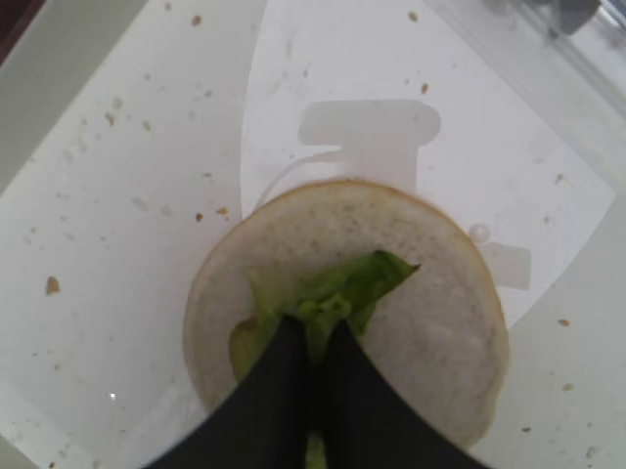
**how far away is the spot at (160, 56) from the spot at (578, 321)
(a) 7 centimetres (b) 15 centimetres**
(b) 15 centimetres

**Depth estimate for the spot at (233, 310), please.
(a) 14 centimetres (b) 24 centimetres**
(a) 14 centimetres

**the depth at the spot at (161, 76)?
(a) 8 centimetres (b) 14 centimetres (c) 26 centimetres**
(b) 14 centimetres

